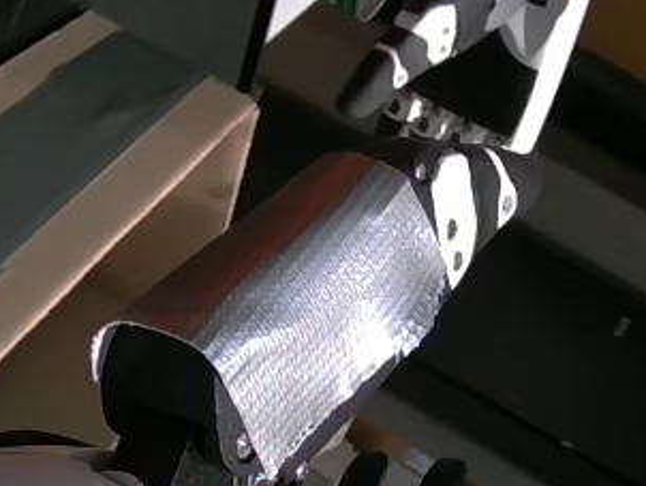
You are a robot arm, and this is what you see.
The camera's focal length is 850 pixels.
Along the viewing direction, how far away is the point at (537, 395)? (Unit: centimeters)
271.3
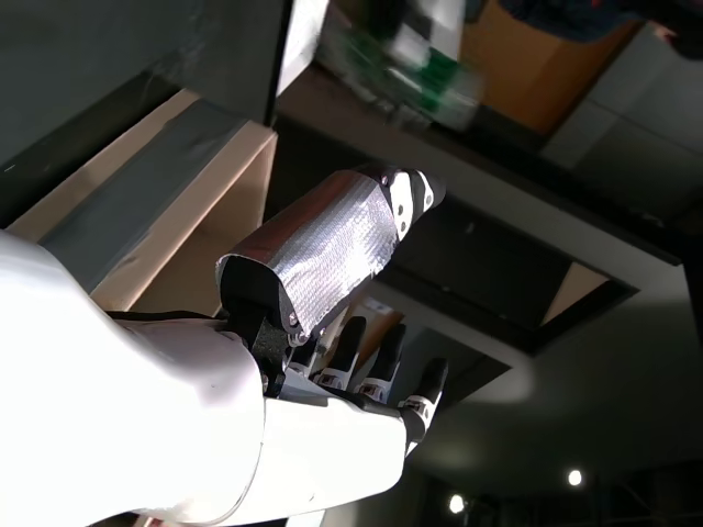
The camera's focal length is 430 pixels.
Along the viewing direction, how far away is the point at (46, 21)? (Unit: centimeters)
23.0
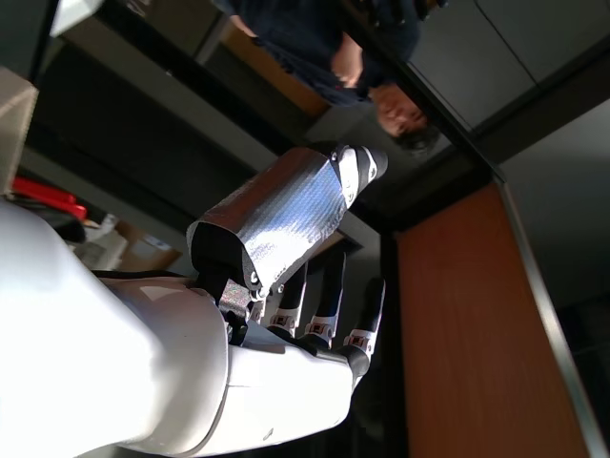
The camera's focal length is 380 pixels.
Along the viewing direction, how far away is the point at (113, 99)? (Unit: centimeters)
224.3
